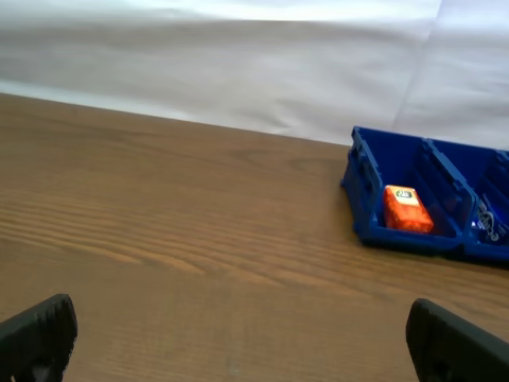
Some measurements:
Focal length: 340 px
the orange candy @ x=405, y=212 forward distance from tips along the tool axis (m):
0.26
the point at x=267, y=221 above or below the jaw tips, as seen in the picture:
above
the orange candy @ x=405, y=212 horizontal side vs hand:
right
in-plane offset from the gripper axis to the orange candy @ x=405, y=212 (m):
right by 0.17, down by 0.11
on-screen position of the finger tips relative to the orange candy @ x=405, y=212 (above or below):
below
